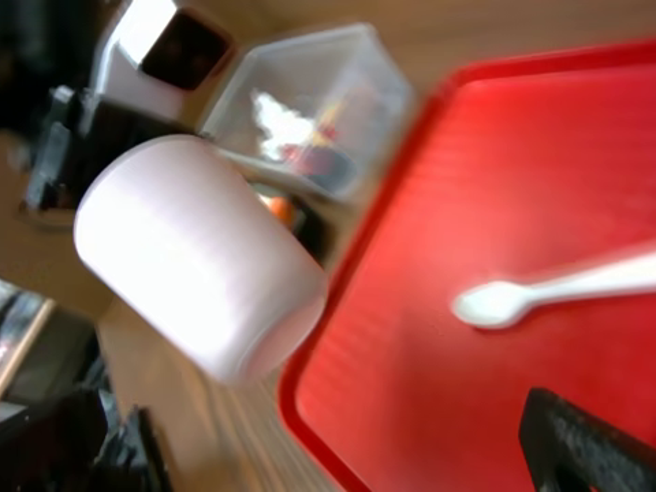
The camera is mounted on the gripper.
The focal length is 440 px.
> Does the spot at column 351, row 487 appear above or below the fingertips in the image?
The spot at column 351, row 487 appears below the fingertips in the image.
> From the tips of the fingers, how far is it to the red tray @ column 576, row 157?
I estimate 334 mm.
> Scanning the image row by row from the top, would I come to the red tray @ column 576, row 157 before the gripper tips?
Yes.
